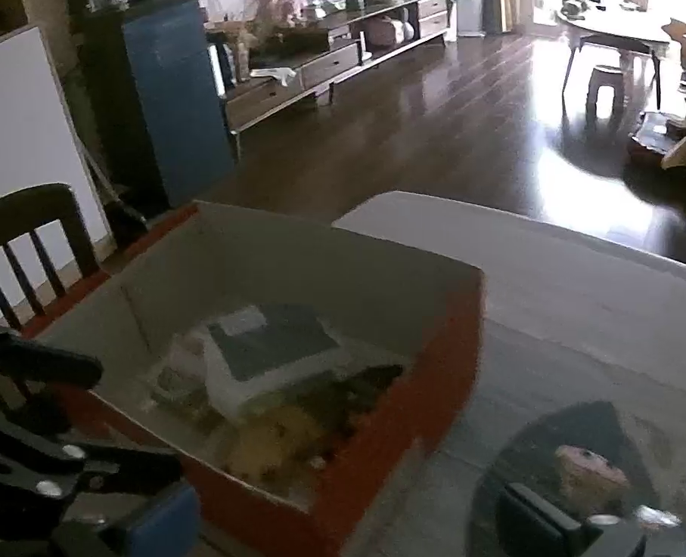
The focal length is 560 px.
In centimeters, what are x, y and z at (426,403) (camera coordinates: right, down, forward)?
(5.2, 7.7, 34.2)

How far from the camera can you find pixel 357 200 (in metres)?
2.26

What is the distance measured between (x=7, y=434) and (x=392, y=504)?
0.835 feet

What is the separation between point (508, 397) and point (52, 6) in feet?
7.82

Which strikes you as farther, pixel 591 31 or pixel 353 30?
pixel 353 30

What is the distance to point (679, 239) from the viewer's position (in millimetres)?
1856

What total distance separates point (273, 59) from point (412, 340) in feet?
9.02

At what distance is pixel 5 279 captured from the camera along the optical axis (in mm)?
1754

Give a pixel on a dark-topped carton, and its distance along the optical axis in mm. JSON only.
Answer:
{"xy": [271, 348], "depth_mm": 372}

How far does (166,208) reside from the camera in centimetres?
231.0

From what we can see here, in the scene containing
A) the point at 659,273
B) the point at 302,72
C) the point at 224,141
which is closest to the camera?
the point at 659,273

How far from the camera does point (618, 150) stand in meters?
2.49

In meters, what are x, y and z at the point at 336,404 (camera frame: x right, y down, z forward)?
(-0.005, 0.088, 0.389)

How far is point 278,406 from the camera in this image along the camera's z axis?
0.36 metres

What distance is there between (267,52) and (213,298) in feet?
8.77

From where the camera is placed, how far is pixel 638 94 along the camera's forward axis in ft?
10.29

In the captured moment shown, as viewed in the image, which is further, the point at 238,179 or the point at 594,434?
the point at 238,179

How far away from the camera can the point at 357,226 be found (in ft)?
2.11
